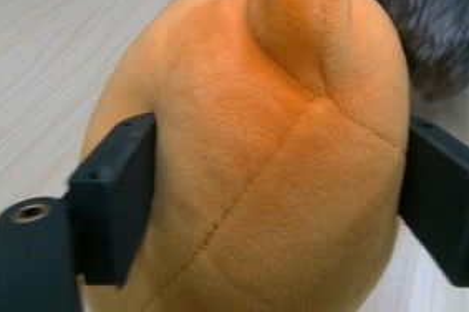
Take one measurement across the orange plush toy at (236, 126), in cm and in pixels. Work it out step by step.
Actual span ~ 8.4 cm
Endpoints: (90, 126), (406, 126)
Span in the image = 406 - 90 = 316 px
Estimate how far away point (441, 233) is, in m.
0.075
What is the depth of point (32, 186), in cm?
21.0
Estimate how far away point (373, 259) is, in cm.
8.2
